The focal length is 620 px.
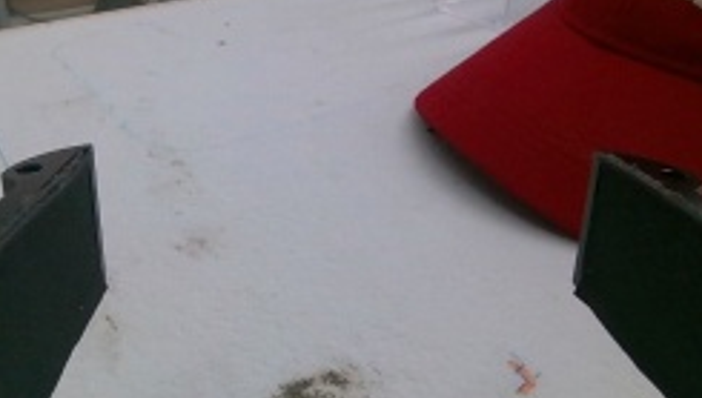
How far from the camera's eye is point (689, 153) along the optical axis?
23.1 cm

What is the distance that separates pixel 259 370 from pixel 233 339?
0.53 inches

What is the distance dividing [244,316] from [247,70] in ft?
0.62

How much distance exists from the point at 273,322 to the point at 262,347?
1.0 centimetres

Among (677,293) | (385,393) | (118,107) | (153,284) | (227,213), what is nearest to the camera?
(677,293)

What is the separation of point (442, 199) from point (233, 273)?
8.8cm

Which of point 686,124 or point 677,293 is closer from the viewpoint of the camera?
point 677,293

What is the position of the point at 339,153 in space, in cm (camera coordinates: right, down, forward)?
(-0.6, -2.0, 26.8)

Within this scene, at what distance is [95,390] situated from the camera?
15.9 centimetres

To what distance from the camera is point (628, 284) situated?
99 millimetres

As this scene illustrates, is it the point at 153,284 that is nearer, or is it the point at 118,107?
the point at 153,284

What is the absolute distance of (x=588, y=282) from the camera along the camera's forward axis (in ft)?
0.37

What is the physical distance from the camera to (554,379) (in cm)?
17.5

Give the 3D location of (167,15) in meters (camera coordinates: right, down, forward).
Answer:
(-0.127, -0.127, 0.411)

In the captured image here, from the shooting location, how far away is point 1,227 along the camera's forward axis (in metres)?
0.07

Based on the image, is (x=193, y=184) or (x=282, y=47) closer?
(x=193, y=184)

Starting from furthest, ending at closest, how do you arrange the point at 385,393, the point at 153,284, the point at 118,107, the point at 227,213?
the point at 118,107, the point at 227,213, the point at 153,284, the point at 385,393

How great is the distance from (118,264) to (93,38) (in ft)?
0.74

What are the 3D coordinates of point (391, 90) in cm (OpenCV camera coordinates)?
(2.0, -5.7, 32.5)

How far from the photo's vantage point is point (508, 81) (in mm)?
275

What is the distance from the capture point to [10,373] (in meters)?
0.07

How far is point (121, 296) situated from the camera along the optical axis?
0.19 metres

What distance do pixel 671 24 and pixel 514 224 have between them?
0.10 meters
